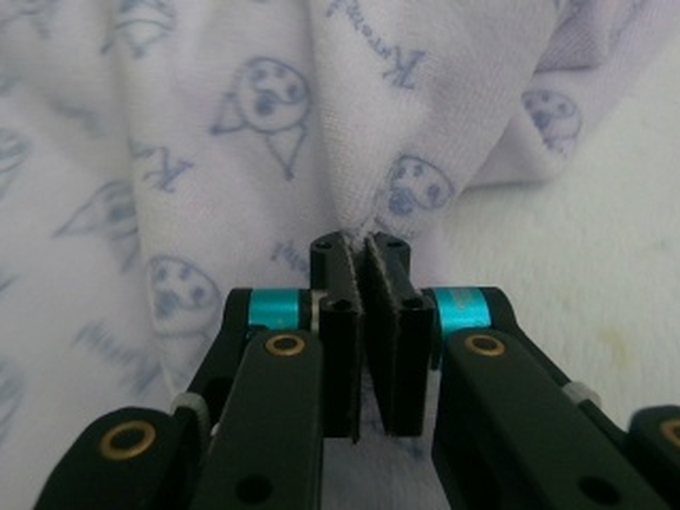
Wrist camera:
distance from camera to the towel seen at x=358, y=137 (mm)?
103 millimetres
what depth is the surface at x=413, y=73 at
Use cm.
10.5 centimetres
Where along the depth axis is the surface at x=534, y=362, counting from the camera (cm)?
6.8 centimetres
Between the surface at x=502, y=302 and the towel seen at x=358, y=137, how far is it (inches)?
1.8 inches
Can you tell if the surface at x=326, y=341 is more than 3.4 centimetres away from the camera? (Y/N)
Y
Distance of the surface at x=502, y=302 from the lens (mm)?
83 millimetres
